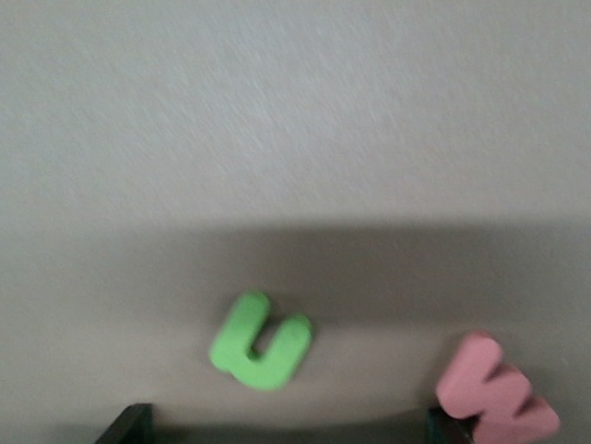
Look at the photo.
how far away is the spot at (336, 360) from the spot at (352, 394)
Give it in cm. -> Straight line: 1.2 centimetres.
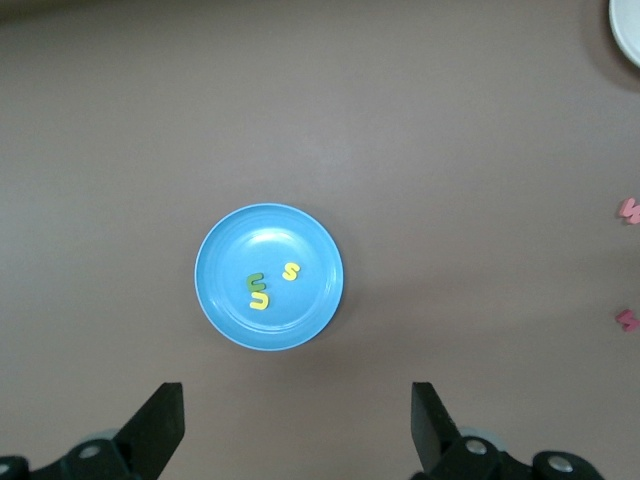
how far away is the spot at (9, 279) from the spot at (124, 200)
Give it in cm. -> Straight line: 20.7 centimetres.
